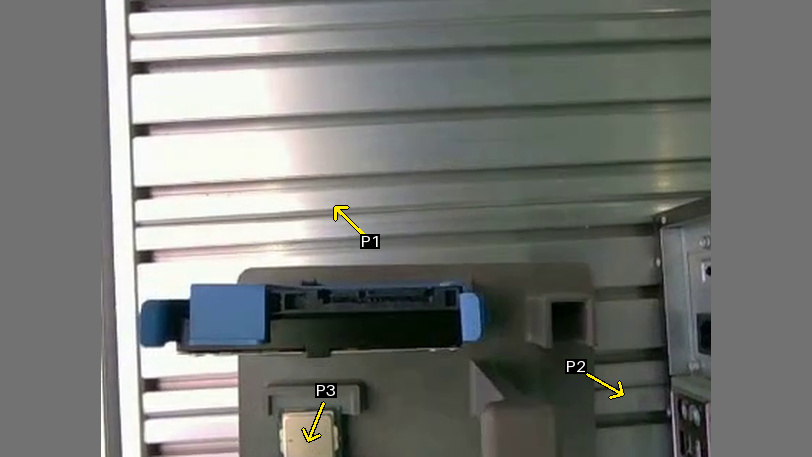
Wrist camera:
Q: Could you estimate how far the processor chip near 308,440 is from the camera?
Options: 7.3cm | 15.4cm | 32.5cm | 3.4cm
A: 32.5cm
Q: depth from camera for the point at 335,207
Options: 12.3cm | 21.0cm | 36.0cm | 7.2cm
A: 36.0cm
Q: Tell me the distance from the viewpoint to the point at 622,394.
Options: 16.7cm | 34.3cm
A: 34.3cm
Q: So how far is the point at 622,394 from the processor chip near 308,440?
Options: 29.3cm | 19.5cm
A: 19.5cm
